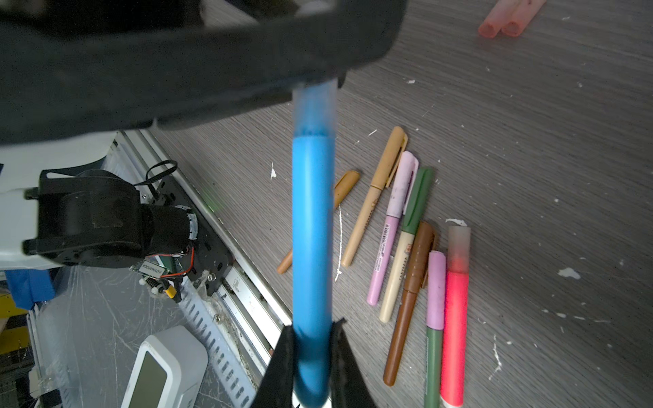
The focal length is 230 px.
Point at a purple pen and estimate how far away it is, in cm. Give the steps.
Pixel: (409, 163)
Opposite edges: (369, 304), (411, 153)
Size in the image = √((411 − 369)² + (304 − 153)²) = 157 px
Physical size ≈ 13.6 cm
Distance = focal length × physical size / size in the image = 230 × 13.6 / 157 = 19.9 cm
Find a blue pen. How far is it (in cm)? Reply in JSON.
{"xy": [316, 268], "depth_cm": 7.4}
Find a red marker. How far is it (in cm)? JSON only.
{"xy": [452, 383], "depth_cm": 17.4}
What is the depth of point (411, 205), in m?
0.20
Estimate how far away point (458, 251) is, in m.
0.18
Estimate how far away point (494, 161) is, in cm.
19.0
